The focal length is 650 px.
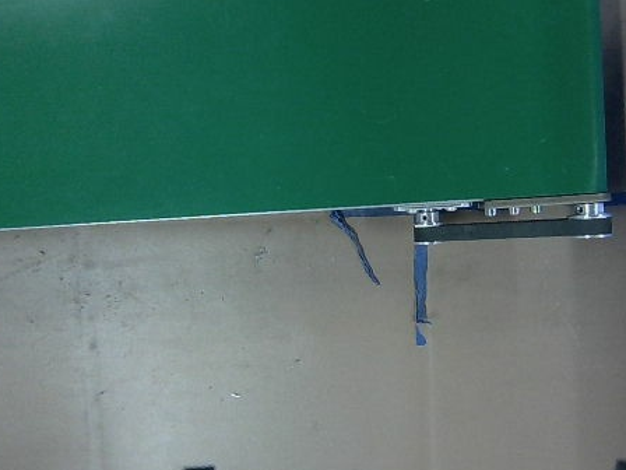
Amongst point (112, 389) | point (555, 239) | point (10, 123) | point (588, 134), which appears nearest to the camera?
point (588, 134)

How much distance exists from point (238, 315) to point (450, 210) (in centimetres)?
17.9

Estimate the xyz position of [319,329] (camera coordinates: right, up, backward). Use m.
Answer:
(0.005, -0.070, -0.481)

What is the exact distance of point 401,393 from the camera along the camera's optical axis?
47.9 centimetres

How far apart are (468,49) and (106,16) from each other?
0.22 meters

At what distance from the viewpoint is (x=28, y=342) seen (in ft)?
1.63

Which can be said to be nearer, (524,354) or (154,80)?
(154,80)

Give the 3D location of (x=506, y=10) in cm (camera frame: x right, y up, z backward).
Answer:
(11.8, 13.7, -39.0)

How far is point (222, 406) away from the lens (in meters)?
0.49

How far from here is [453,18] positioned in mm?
393

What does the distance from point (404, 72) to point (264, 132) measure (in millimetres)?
93

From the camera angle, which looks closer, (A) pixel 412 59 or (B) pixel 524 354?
(A) pixel 412 59

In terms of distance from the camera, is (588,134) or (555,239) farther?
(555,239)

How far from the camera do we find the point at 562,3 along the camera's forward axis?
388mm

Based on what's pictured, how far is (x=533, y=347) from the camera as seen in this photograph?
1.540 ft

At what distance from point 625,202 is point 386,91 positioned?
0.663 ft

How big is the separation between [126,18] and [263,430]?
0.980 feet

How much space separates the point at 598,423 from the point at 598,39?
275mm

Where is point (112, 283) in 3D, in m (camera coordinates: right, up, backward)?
(-0.147, -0.036, -0.490)

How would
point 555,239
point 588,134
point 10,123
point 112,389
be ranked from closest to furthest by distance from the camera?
point 588,134, point 10,123, point 555,239, point 112,389

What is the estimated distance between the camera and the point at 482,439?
0.48 m

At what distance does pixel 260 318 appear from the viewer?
48.3 centimetres

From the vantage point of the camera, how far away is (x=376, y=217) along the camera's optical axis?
0.47m
